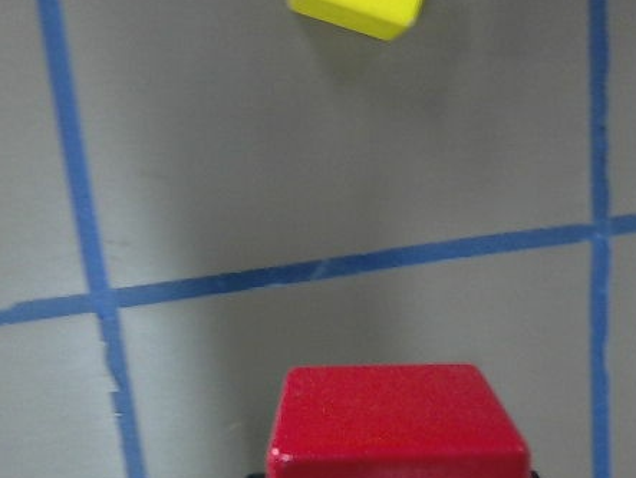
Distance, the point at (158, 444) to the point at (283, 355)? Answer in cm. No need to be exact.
8

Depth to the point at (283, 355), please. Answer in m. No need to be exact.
0.33

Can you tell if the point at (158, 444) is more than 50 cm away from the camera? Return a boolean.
False

